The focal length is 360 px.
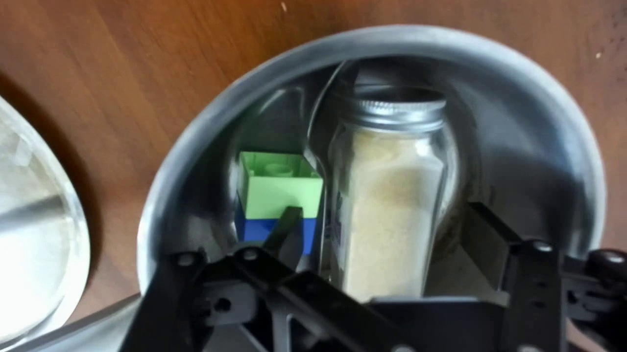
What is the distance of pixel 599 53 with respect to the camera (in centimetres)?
18.7

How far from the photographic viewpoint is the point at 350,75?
0.534ft

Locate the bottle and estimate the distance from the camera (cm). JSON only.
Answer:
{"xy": [392, 210], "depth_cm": 15.2}

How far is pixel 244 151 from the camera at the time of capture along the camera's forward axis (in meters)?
0.18

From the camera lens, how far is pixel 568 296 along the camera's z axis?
11.5cm

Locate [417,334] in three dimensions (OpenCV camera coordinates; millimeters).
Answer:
(23, 37, 84)

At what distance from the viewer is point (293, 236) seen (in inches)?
5.14

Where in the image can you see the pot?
(416, 40)

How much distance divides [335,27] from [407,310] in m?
0.13

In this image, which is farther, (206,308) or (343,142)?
(343,142)

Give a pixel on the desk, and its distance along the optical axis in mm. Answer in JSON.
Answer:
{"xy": [123, 73], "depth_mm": 163}

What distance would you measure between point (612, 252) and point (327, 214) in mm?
116

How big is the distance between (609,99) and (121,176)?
0.26m

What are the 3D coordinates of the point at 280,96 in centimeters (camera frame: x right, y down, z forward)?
(-1.7, -3.9, 17.1)

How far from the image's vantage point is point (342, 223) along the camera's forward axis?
0.545 ft

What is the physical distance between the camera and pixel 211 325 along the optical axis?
0.309 feet

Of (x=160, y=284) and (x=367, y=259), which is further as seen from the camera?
(x=367, y=259)

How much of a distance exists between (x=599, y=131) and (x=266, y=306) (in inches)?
8.31

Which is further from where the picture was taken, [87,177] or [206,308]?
[87,177]

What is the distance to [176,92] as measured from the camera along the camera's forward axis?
0.553 ft
